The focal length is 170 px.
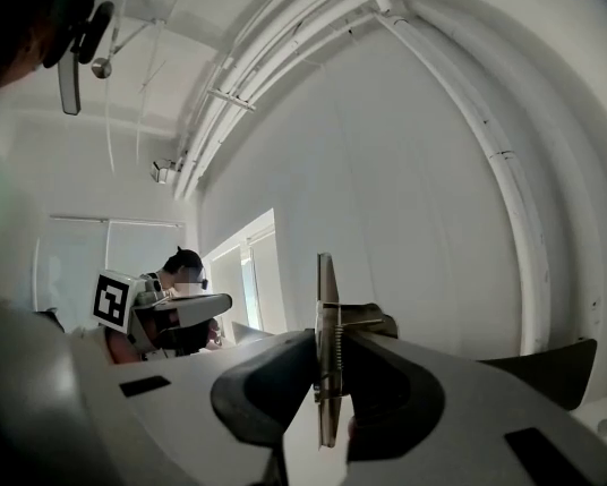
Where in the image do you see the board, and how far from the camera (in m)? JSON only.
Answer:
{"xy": [325, 297], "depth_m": 0.104}

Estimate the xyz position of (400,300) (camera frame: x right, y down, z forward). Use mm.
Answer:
(376, 230, 583)

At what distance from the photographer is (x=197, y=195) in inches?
109.02

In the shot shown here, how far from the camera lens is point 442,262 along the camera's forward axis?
0.492 m

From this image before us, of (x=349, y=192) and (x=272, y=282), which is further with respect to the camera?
(x=272, y=282)

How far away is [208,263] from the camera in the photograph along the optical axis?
2.409m

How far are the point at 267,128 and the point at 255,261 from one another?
1267mm

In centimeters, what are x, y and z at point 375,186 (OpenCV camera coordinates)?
(31.9, -25.9, 70.4)

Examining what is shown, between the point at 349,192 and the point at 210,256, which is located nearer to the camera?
the point at 349,192

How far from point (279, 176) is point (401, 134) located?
2.805ft

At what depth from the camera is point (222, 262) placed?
2.087 meters

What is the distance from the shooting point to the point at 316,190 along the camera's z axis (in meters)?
0.947

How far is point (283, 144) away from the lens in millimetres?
1247

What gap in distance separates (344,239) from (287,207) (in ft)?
1.609

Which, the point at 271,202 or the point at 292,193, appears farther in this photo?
the point at 271,202

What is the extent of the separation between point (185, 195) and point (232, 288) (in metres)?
1.915

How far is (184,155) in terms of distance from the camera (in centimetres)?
211.3

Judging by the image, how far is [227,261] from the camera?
199.6 centimetres
